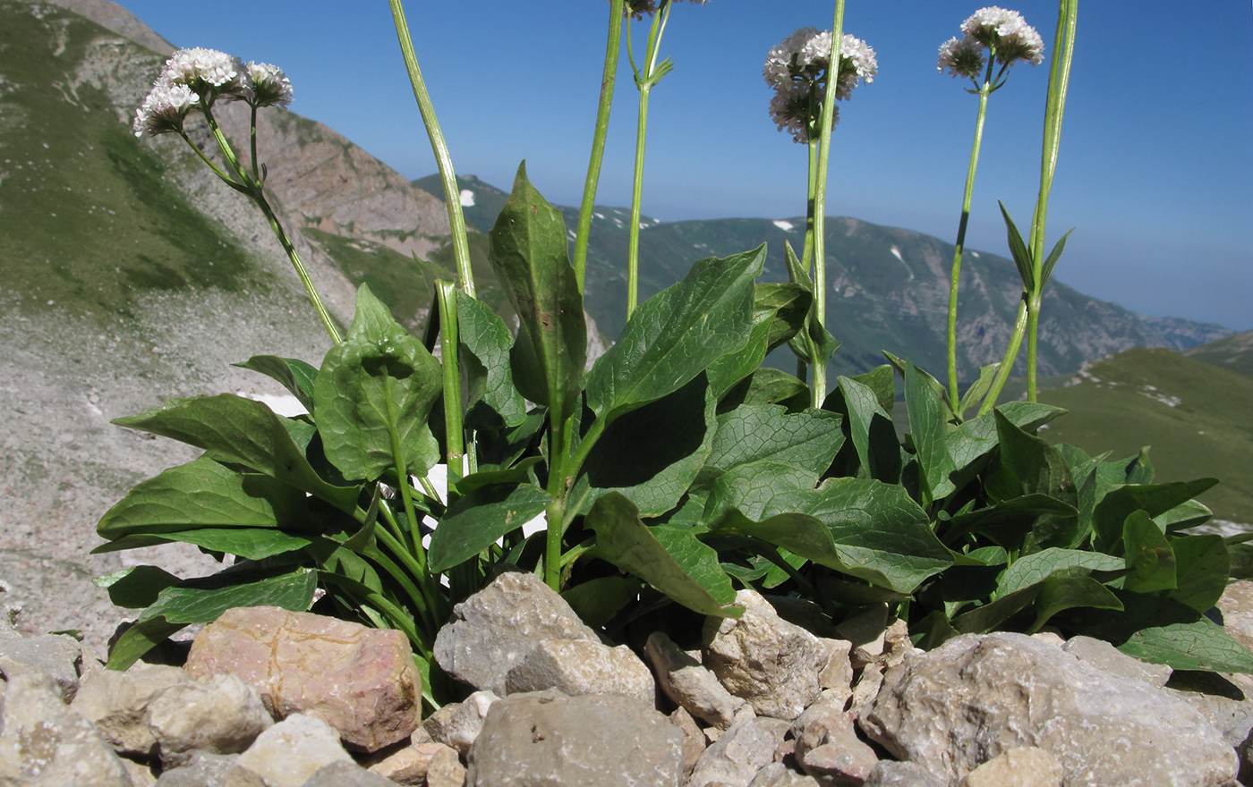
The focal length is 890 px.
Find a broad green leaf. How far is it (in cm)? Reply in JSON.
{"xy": [541, 297], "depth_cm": 34.1}
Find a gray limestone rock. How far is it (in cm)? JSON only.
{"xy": [504, 630], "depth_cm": 36.6}
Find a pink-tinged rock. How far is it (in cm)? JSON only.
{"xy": [319, 670], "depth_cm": 35.4}
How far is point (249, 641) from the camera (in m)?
0.359
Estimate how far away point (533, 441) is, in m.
0.434
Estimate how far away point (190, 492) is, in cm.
36.8
